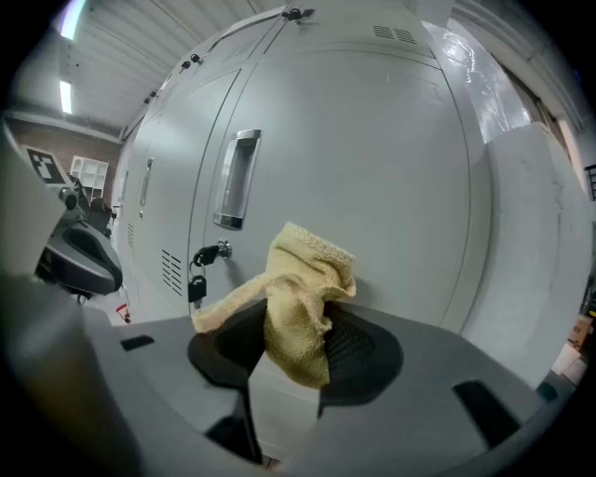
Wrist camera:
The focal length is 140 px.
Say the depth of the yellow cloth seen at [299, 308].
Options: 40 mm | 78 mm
78 mm

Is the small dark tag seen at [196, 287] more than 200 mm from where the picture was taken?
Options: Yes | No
No

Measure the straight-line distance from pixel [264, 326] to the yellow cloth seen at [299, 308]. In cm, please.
2.8 cm.

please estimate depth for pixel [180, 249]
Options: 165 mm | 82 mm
165 mm

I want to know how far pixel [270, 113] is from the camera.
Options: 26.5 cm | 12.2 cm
12.2 cm

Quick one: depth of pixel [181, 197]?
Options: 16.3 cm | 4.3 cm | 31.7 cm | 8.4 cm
16.3 cm

